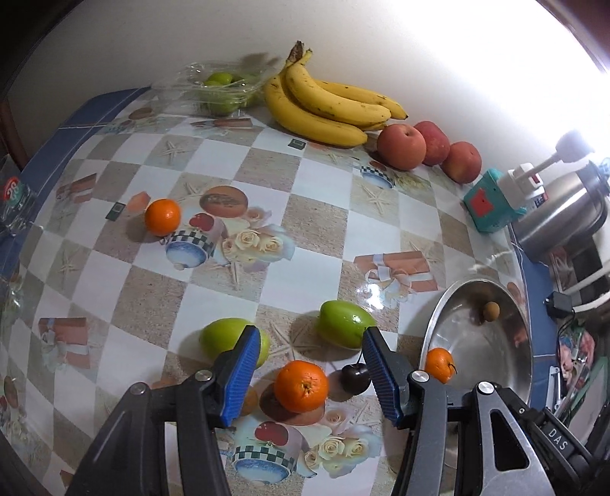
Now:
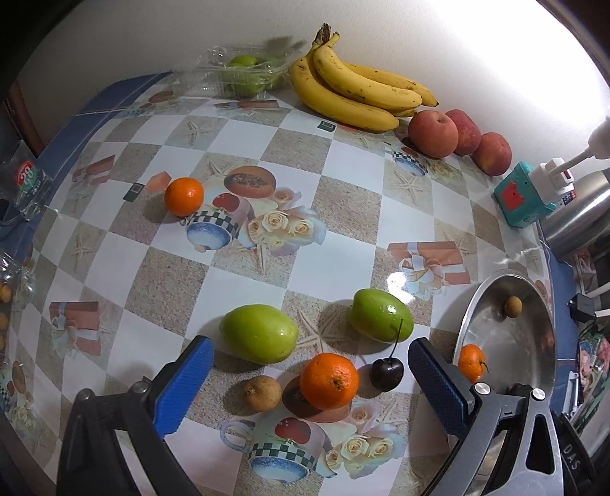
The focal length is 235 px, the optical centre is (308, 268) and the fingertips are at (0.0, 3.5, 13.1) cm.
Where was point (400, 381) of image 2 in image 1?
[369, 385]
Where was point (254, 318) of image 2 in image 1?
[229, 330]
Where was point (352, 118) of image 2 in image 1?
[322, 135]
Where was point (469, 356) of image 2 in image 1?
[436, 359]
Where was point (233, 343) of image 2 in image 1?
[211, 354]
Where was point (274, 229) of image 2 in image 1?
[246, 247]
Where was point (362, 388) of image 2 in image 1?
[333, 393]
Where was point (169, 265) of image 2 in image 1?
[151, 283]
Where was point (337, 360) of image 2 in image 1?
[306, 367]
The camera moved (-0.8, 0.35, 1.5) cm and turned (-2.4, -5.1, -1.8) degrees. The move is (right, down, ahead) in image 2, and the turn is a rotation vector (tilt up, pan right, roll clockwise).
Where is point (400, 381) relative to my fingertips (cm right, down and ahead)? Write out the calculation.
Match in image 1: (369, 385)
Lens distortion: too large to triangulate
Estimated depth ≈ 15.1 cm
Right of the camera ≈ 6.8 cm
Down from the camera ≈ 8.4 cm
From the fingertips = (right, down, depth) − fingertips = (6.8, 8.4, 15.1) − (0.0, 3.5, 13.1) = (6.8, 4.9, 2.0) cm
Between the fingers? no
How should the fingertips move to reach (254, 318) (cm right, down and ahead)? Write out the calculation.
Match in image 1: (229, 330)
Lens distortion: small
Without the rotation = (229, 330) rotated by (2.4, 5.1, 1.8) degrees = (251, 316)
Disparity in x = 251 − 254 = -3 px, too small to triangulate
Estimated depth ≈ 13.7 cm
Right of the camera ≈ -3.3 cm
Down from the camera ≈ 3.0 cm
From the fingertips = (right, down, depth) − fingertips = (-3.3, 3.0, 13.7) − (0.0, 3.5, 13.1) = (-3.3, -0.5, 0.6) cm
Between the fingers? maybe
